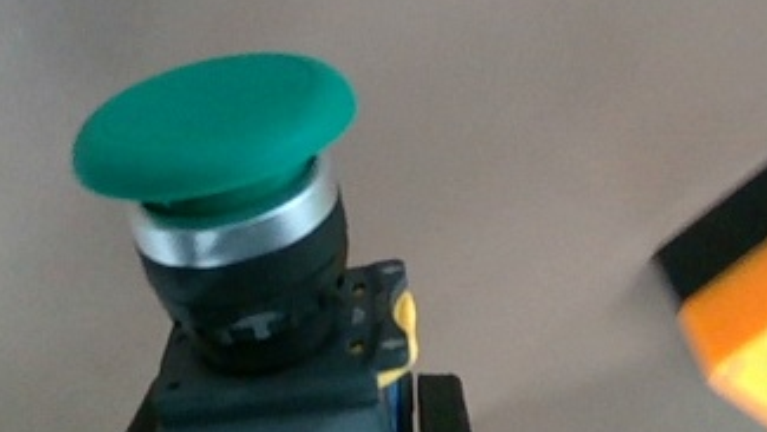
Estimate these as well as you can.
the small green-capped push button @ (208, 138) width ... 3.7 cm
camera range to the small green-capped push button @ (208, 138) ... 12.4 cm
